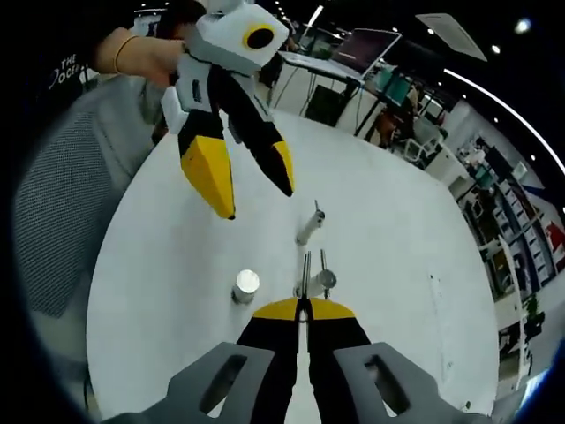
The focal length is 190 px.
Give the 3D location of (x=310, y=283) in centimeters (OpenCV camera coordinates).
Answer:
(1.6, 6.7, 17.8)

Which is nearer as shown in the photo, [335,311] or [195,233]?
[335,311]

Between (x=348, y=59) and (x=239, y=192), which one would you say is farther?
(x=348, y=59)

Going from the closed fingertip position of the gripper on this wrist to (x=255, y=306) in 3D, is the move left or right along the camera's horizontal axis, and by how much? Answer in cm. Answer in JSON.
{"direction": "left", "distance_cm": 4.7}

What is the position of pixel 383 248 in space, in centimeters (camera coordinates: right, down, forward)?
(15.9, 5.9, 30.7)

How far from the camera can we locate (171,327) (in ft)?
0.447

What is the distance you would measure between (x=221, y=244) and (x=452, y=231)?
2.298 feet

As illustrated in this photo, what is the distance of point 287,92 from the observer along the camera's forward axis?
1672mm

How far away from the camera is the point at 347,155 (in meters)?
0.458

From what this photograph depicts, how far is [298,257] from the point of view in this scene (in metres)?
0.241

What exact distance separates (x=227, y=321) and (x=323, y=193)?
0.841ft

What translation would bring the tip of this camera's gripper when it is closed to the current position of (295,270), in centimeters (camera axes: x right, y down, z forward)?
(-0.3, 0.7, 10.3)

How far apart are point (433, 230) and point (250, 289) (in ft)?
1.700

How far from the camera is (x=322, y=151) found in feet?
1.391

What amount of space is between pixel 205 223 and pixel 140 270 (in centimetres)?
10.6

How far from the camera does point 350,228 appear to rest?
1.004 ft

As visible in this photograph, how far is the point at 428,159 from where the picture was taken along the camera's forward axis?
273.3cm

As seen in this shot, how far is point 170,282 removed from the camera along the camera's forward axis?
164 mm

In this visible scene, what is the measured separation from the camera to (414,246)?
34.5 cm

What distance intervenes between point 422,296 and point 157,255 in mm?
430

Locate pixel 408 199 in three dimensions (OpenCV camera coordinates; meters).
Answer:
(0.318, -0.046, 0.456)

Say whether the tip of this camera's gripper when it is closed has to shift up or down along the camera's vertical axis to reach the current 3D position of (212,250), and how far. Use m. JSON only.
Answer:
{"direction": "up", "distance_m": 0.021}

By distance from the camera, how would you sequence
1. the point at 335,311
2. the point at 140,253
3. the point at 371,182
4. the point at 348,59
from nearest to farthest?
1. the point at 335,311
2. the point at 140,253
3. the point at 371,182
4. the point at 348,59

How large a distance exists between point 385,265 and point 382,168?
33.1 cm

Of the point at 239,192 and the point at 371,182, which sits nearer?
the point at 239,192

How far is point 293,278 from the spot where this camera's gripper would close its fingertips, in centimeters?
9.7

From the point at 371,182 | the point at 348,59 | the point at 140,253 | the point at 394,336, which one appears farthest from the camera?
the point at 348,59
